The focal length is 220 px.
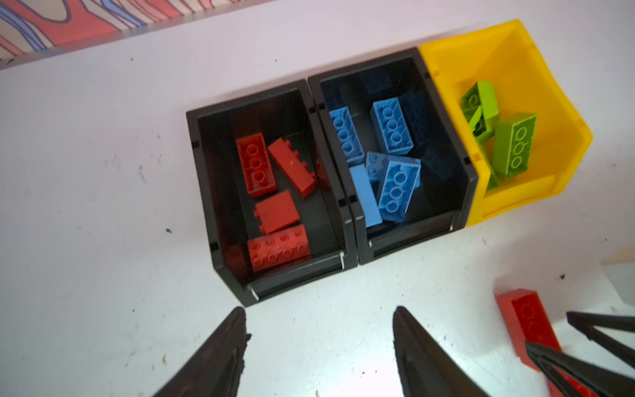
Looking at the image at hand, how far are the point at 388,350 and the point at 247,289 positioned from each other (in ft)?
0.532

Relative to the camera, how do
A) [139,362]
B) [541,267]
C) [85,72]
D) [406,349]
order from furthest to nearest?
[85,72]
[541,267]
[139,362]
[406,349]

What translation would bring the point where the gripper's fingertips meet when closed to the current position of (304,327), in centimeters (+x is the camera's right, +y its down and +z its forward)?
(-1.5, 8.3, 14.8)

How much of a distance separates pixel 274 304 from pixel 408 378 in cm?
19.4

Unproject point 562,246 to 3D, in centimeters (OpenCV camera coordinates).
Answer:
(29.1, 5.7, 26.5)

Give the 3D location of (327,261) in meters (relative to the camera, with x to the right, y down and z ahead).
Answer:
(0.009, 0.060, 0.217)

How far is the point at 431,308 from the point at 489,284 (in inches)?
2.91

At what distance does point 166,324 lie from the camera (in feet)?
0.797

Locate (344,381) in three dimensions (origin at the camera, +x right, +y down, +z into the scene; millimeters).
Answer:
(27, 180, 231)

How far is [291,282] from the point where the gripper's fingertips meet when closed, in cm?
13.3

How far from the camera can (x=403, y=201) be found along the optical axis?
24.4 centimetres

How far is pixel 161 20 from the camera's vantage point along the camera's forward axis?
13.99 inches

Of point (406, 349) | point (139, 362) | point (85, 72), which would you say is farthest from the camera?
point (85, 72)

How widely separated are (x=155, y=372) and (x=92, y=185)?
22.1 cm

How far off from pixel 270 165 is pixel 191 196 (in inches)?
4.20

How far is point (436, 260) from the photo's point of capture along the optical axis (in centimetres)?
26.0

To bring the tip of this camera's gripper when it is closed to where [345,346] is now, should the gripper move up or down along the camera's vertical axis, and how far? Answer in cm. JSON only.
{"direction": "down", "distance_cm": 10.0}

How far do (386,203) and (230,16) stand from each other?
1.141 feet

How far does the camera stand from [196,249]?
26.1 centimetres

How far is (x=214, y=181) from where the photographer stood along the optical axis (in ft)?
0.684

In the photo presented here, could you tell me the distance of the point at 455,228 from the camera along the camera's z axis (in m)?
0.233

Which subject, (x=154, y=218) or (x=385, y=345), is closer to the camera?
(x=385, y=345)

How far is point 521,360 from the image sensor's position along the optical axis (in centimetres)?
23.3

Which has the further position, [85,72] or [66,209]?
[85,72]

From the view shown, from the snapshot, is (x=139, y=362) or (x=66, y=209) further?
(x=66, y=209)

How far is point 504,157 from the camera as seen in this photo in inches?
10.02

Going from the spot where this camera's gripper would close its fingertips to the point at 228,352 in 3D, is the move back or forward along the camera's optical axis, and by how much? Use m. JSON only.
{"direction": "back", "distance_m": 0.017}
